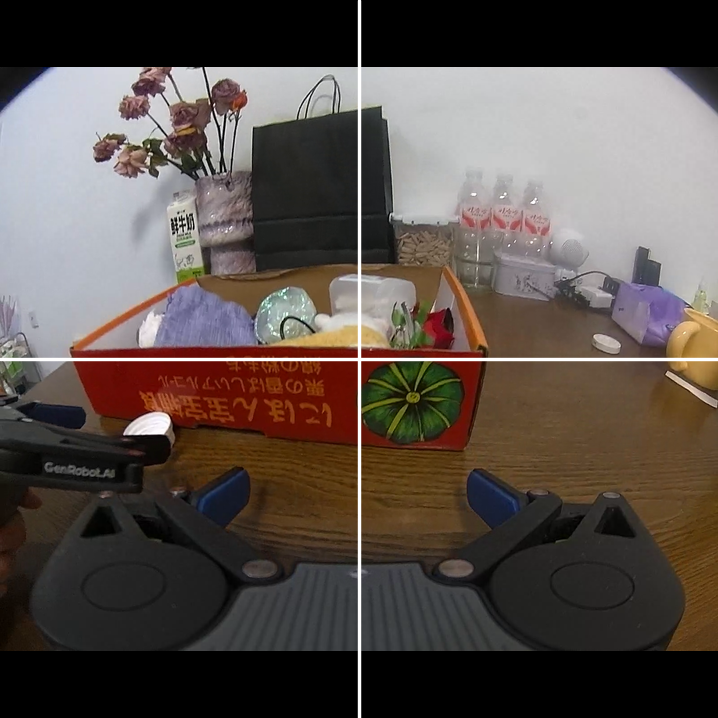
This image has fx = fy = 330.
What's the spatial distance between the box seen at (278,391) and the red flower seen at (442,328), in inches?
5.0 inches.

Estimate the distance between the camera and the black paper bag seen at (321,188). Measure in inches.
19.9 inches.

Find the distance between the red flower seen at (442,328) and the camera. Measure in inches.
9.5 inches.

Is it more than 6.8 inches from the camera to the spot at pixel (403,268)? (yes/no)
Yes.

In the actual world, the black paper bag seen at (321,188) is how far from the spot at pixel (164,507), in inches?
22.8 inches.

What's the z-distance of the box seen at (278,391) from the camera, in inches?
7.7 inches.

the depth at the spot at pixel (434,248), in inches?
20.9 inches.

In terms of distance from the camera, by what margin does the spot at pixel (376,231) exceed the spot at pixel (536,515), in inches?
17.8 inches.

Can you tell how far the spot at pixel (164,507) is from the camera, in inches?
2.9 inches.

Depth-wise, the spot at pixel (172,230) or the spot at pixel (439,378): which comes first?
The spot at pixel (439,378).

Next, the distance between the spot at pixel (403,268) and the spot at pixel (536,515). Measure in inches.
13.2 inches.

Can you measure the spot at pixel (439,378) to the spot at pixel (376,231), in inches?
17.3 inches.

